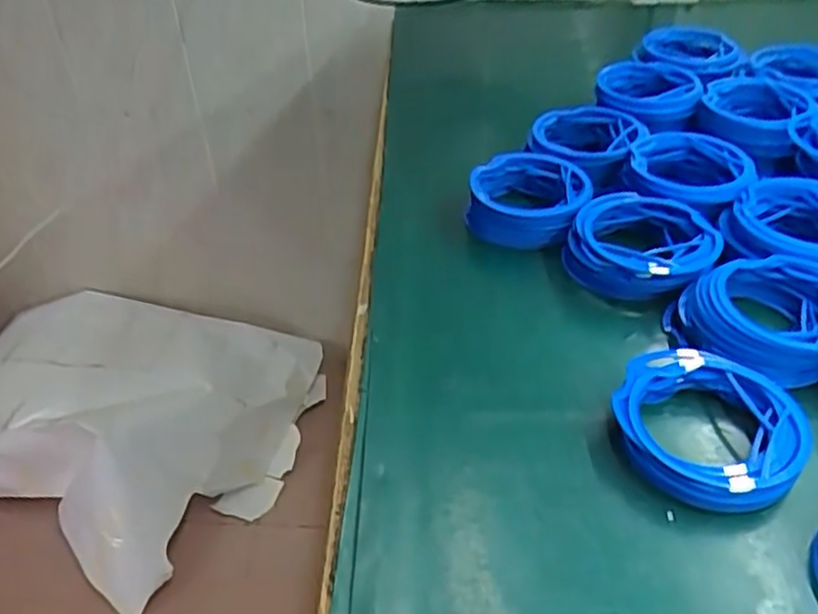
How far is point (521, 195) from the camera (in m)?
0.555
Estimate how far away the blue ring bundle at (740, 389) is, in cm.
40.5
